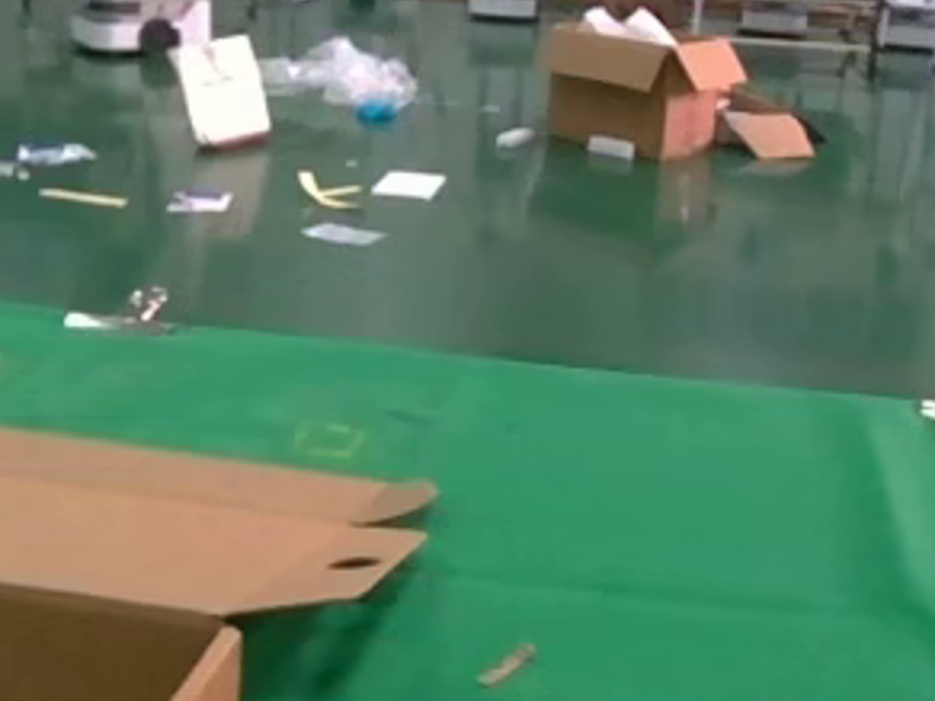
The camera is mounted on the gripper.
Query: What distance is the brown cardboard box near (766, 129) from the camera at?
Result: 4.658 m.
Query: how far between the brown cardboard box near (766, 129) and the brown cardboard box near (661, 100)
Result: 0.484 m.
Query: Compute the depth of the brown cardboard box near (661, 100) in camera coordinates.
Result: 4.397 m.
